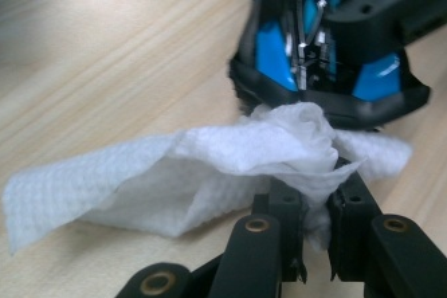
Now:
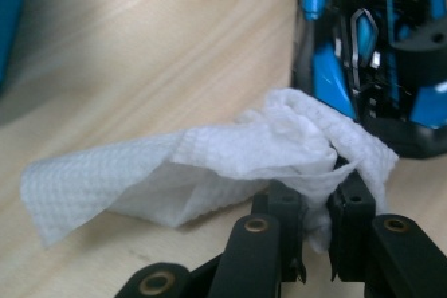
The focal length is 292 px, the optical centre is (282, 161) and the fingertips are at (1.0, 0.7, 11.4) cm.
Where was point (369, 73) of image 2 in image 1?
[313, 50]
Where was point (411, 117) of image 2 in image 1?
[353, 92]
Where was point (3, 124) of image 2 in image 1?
out of view
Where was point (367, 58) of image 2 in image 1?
[311, 36]
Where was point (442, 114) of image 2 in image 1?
[381, 90]
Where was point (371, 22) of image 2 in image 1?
[316, 2]
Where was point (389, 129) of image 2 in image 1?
[329, 102]
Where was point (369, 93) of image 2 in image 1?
[312, 69]
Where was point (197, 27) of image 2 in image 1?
[152, 8]
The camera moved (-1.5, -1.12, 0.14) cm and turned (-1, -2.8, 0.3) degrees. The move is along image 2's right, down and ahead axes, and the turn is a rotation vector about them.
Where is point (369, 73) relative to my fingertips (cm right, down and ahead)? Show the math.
In image 1: (313, 50)
Lens distortion: small
Corrected for the turn = (313, 50) rotated by (1, 2.8, -0.3) degrees = (327, 43)
Disparity in x = 327 − 369 = -42 px
Pixels from centre = 327 − 282 = 45 px
Depth = (focal length × move right − pixels from centre × move ahead) ÷ disparity = (292 × (-1.5) − 45 × 0.14) ÷ (-42) = (-438 − 6.3) ÷ (-42) = -444.3 ÷ (-42) = 10.6 cm
Right of the camera = (x − centre x) × depth ÷ focal length = (369 − 282) × 10.6 ÷ 292 = 3.2 cm
Down from the camera = (y − centre y) × depth ÷ focal length = (73 − 161) × 10.6 ÷ 292 = -3.2 cm
Offset = (right, down, depth) − fingertips = (3.2, -3.2, 10.6) − (1.0, 0.7, 11.4) = (2.2, -3.9, -0.8) cm
Is that point where the fingertips would close? no
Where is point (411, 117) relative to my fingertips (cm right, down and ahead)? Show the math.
In image 1: (353, 92)
Lens distortion: small
Corrected for the turn = (353, 92) rotated by (1, 2.8, -0.3) degrees = (368, 85)
Disparity in x = 368 − 411 = -43 px
Pixels from centre = 368 − 282 = 86 px
Depth = (focal length × move right − pixels from centre × move ahead) ÷ disparity = (292 × (-1.5) − 86 × 0.14) ÷ (-43) = (-438 − 12.04) ÷ (-43) = -450.04 ÷ (-43) = 10.5 cm
Right of the camera = (x − centre x) × depth ÷ focal length = (411 − 282) × 10.5 ÷ 292 = 4.6 cm
Down from the camera = (y − centre y) × depth ÷ focal length = (117 − 161) × 10.5 ÷ 292 = -1.6 cm
Offset = (right, down, depth) − fingertips = (4.6, -1.6, 10.5) − (1.0, 0.7, 11.4) = (3.6, -2.3, -0.9) cm
Is that point where the fingertips would close? no
